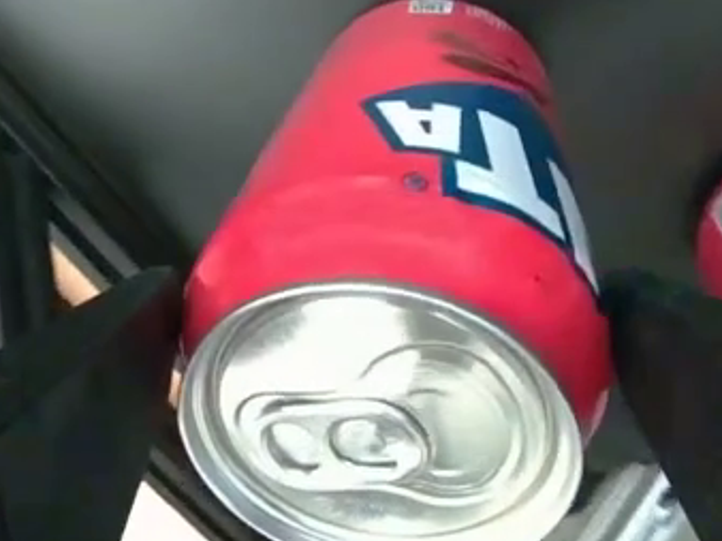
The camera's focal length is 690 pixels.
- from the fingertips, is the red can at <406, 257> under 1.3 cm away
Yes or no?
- no
